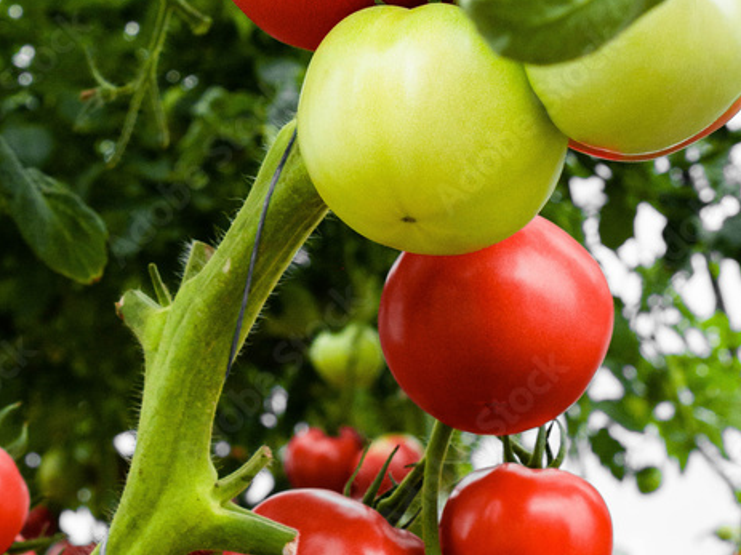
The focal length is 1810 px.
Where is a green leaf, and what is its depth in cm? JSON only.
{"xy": [52, 218], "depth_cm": 82.4}
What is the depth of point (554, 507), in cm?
55.8
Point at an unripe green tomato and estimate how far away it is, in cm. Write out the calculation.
Location: (426, 133)
Opposite edges: (320, 47), (532, 216)
Span in pixels = sqrt((532 - 320)^2 + (216 - 47)^2) = 271 px
Physical span: about 6.4 cm
Depth = focal length * physical span / span in pixels = 1810 * 6.4 / 271 = 42.7 cm
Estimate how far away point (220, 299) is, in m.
0.496
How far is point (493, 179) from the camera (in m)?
0.424
